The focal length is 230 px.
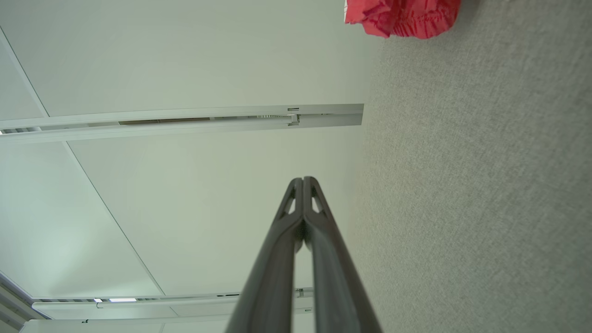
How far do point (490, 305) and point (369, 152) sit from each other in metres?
0.242

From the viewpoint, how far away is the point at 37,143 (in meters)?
0.737

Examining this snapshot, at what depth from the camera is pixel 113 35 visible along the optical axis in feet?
1.920

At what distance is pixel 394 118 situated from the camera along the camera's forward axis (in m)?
0.268

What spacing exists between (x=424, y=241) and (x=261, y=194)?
734 millimetres

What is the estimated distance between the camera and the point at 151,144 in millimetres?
771

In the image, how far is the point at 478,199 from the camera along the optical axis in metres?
0.154

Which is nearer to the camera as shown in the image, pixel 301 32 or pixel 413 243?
pixel 413 243

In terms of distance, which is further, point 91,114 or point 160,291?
point 160,291

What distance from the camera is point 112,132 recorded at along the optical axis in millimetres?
731

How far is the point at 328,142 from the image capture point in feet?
2.585

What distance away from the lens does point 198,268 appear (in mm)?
1157

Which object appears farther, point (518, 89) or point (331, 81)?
point (331, 81)

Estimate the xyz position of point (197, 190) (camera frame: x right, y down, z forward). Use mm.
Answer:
(-375, 101, 884)

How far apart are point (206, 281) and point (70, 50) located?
1144 millimetres

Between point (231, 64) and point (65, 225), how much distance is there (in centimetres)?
100.6

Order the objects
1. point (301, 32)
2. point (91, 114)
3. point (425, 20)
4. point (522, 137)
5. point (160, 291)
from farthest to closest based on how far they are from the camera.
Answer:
point (160, 291), point (91, 114), point (301, 32), point (425, 20), point (522, 137)

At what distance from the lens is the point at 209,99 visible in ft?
2.257

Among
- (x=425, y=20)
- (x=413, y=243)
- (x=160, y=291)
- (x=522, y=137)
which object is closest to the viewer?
(x=522, y=137)

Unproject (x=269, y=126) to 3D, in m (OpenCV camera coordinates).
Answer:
(-0.081, -0.127, 0.748)

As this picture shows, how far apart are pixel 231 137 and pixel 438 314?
2.297 feet

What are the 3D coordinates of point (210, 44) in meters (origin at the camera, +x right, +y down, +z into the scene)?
(-0.226, -0.323, 0.607)

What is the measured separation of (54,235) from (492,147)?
1.434 m
